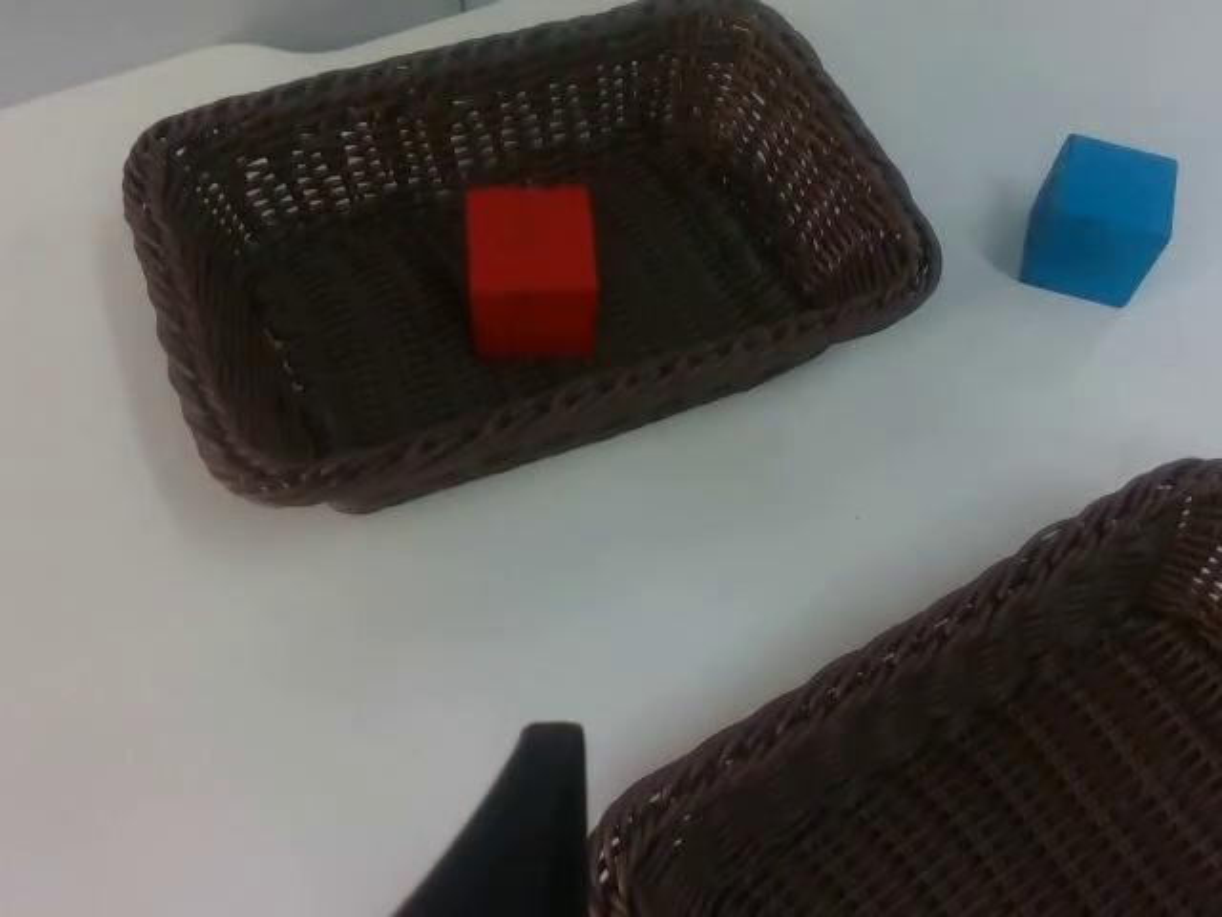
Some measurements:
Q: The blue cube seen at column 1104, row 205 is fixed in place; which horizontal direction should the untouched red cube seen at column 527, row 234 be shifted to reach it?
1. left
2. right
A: 2.
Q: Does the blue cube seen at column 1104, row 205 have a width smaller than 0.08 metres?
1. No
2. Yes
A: 2.
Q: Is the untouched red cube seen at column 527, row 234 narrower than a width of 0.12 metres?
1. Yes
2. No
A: 1.
